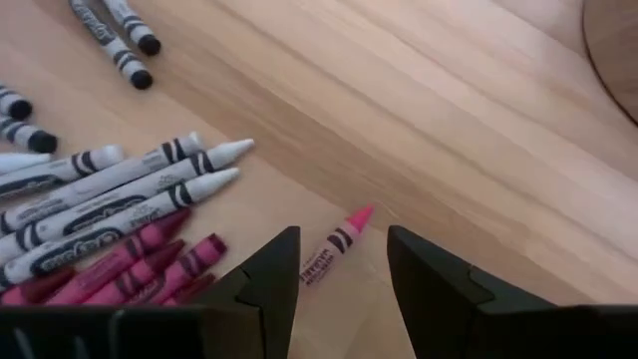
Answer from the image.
<question>If the arm jogs its gripper a bit to the right in the camera image, does that move it toward or away from the maroon crayon located at column 121, row 289?</question>
<answer>away from</answer>
<question>Measuring in pixels up from the bottom edge of the photo, is the silvery crayon located at column 30, row 179 at a greater height than the maroon crayon located at column 121, row 289?</question>
<answer>yes</answer>
